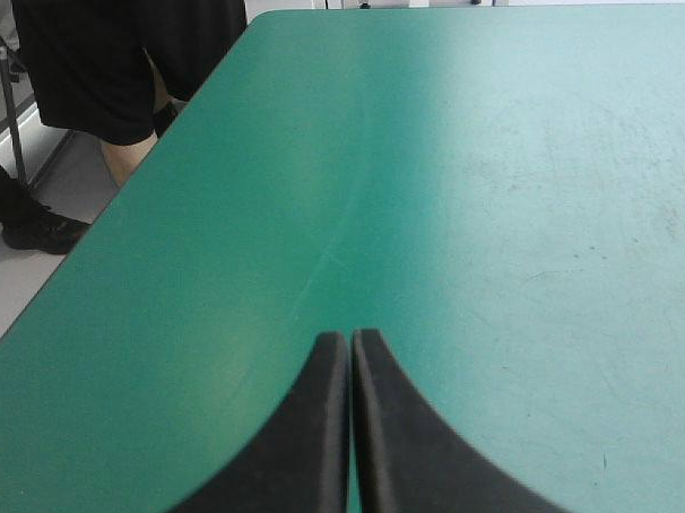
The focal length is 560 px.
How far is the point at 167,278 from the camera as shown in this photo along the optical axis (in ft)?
1.234

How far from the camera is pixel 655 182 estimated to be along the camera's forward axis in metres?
0.427

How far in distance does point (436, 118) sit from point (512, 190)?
12.3cm

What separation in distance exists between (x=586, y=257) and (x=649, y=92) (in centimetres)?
25.8

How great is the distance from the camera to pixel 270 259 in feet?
1.263

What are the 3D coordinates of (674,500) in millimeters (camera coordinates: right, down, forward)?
(149, 109, 259)

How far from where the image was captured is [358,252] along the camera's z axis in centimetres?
38.6

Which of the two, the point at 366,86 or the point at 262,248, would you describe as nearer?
the point at 262,248

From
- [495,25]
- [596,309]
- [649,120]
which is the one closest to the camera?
[596,309]

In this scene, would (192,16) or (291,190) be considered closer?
(291,190)

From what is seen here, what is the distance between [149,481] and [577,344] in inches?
9.33

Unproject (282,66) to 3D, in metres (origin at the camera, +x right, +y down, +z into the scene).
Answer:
(-0.067, -0.212, 0.612)

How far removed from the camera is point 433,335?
332 millimetres

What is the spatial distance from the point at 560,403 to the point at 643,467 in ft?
0.146

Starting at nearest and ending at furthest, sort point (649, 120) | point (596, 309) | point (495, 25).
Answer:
point (596, 309), point (649, 120), point (495, 25)

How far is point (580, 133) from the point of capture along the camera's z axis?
0.482 m

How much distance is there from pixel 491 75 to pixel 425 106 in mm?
96

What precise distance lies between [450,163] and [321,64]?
23.2 centimetres

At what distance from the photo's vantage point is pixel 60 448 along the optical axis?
0.958ft

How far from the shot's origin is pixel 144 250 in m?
0.398

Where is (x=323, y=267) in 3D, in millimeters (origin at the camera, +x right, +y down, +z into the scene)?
(-13, 7, 377)

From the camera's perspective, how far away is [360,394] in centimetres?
9.3

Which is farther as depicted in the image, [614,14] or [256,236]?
[614,14]
